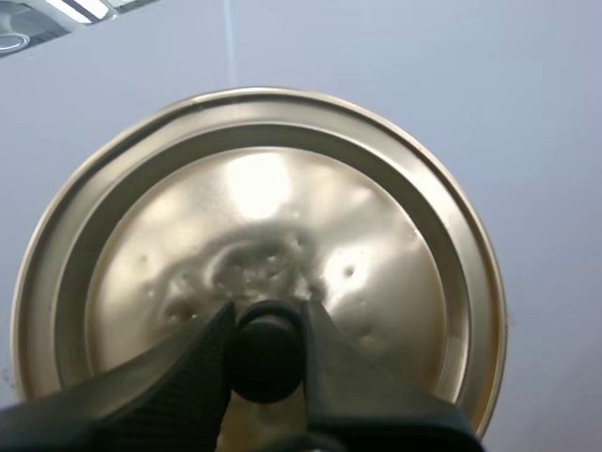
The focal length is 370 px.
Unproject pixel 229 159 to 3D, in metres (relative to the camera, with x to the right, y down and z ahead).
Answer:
(-0.032, -0.027, 0.149)

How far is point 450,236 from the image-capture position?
146 mm

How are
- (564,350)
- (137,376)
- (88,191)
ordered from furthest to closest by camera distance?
1. (564,350)
2. (88,191)
3. (137,376)

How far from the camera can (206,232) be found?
0.144 m

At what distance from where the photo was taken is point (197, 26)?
265 millimetres

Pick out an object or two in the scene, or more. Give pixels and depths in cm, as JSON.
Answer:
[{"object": "lid", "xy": [263, 207], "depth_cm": 14.6}]

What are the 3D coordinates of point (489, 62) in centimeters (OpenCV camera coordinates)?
(14.0, -12.5, 27.9)

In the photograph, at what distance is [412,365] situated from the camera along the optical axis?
0.477 feet

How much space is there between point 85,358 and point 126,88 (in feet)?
0.634

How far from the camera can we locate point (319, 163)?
0.493ft

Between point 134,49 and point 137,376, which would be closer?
point 137,376

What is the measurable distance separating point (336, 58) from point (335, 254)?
0.184 meters

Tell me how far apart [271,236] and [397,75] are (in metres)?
0.192

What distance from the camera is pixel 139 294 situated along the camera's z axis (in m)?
0.144

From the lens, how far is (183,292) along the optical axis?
0.142m

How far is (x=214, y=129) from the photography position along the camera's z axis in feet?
0.473

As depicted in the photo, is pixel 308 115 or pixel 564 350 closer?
pixel 308 115

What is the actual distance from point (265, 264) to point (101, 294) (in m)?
0.068
